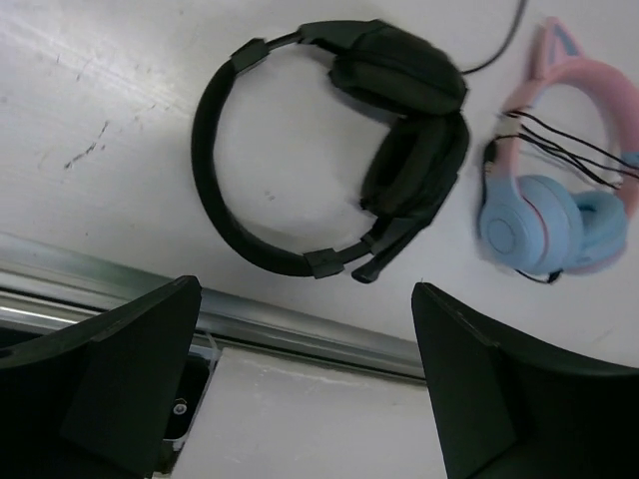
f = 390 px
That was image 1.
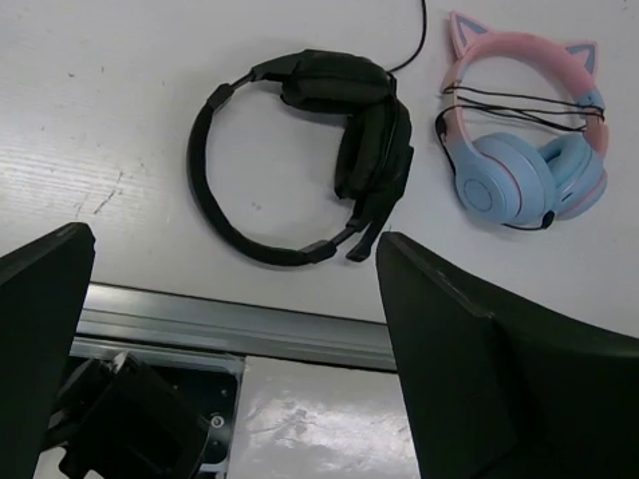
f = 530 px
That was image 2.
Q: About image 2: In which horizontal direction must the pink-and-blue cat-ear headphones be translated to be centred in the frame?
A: left
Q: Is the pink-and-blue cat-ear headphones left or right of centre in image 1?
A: right
